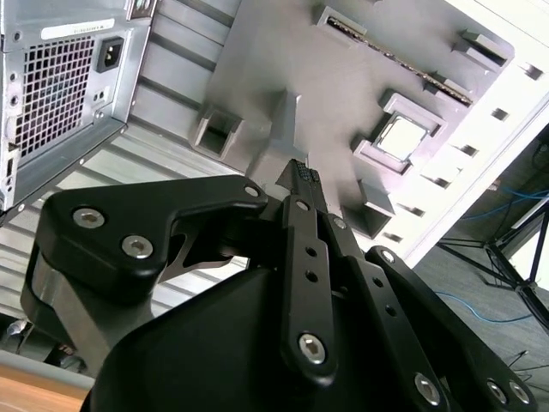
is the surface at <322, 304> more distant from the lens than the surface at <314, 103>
no
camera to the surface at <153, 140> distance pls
around 34.2 centimeters
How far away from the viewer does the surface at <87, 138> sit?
around 27.4 centimeters
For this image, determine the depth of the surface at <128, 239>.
around 7.4 centimeters
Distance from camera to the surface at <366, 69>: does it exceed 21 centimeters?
yes
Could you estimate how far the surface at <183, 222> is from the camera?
around 9.2 centimeters
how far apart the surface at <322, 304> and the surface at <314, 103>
around 25.9 centimeters
